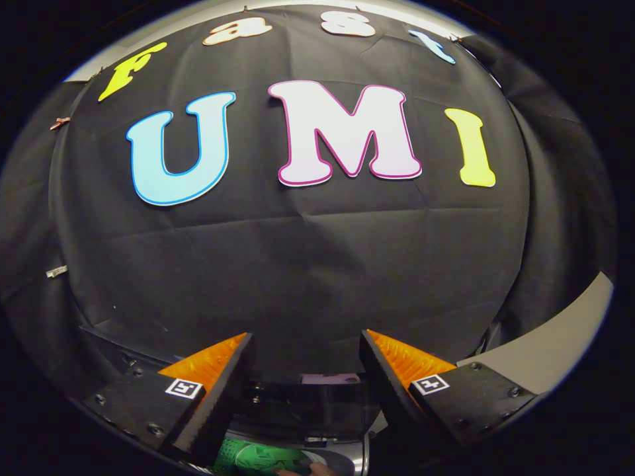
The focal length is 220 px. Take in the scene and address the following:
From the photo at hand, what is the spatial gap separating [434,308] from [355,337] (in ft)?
0.844

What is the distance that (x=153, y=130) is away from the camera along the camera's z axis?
374 mm

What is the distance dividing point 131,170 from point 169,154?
13.6 centimetres

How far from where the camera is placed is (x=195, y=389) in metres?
0.056

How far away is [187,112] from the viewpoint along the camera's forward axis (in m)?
0.380

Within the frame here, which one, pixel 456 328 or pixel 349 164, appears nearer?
pixel 349 164

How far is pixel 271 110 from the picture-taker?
0.411 m

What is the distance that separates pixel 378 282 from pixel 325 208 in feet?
0.817

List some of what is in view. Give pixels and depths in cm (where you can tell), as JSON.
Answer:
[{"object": "booth wall", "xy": [302, 264], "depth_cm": 49.5}, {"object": "green garment", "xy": [259, 457]}]

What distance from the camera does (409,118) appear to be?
0.447 metres

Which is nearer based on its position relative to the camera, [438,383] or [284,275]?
[438,383]

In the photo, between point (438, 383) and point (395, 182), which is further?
point (395, 182)

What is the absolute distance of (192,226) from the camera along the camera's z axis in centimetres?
44.8

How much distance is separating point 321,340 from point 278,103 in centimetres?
71.3

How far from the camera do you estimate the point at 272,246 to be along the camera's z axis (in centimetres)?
48.0

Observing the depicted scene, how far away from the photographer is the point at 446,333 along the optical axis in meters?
0.574

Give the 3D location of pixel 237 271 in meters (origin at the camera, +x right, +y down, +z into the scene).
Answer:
(-0.189, 0.090, 0.484)

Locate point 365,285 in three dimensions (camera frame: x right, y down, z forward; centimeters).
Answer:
(12.1, 13.4, 52.0)
